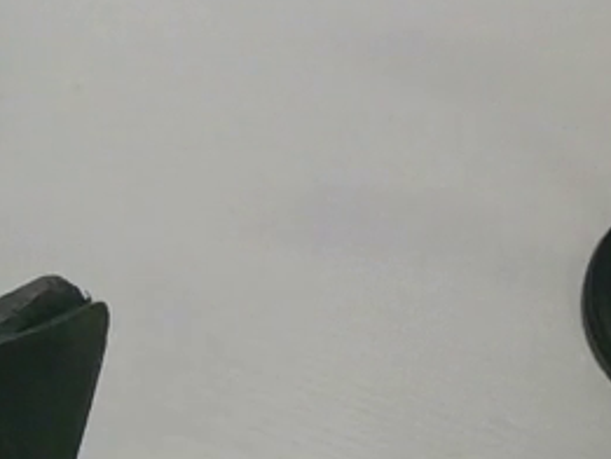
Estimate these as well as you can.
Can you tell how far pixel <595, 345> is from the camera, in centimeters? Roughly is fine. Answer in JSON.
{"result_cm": 42}
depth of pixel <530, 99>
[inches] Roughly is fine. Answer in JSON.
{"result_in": 20}
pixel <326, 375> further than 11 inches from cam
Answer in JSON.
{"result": true}
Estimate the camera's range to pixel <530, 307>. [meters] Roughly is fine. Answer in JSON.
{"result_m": 0.44}
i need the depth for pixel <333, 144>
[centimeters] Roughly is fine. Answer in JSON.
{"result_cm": 51}
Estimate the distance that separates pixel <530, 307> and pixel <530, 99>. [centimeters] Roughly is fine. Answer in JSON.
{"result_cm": 12}
